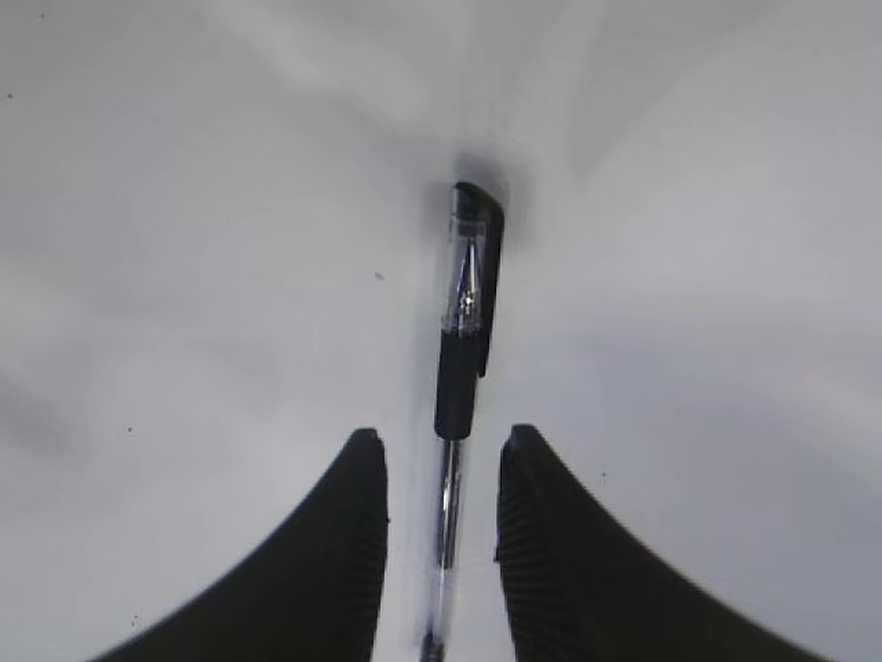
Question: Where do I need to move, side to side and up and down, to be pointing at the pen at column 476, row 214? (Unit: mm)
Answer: right: 10; up: 26

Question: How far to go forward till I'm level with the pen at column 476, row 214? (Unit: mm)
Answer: 56

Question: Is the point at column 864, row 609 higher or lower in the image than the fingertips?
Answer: lower

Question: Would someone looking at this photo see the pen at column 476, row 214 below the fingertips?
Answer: no

